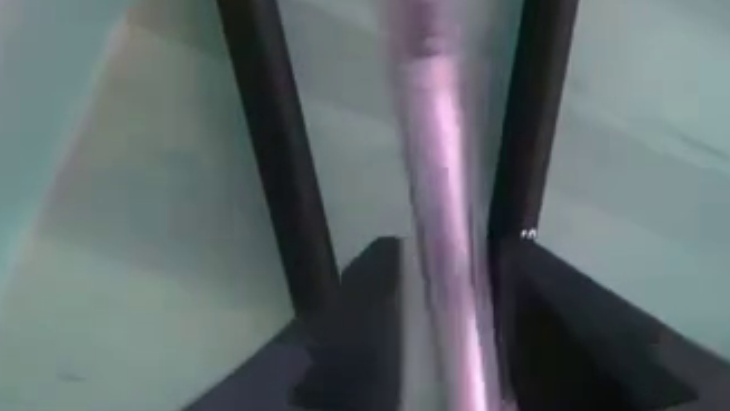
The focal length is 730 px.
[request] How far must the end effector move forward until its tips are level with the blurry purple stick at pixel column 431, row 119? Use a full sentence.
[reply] In the gripper's forward direction, the gap from the tips to the blurry purple stick at pixel column 431, row 119 measures 0.04 m.
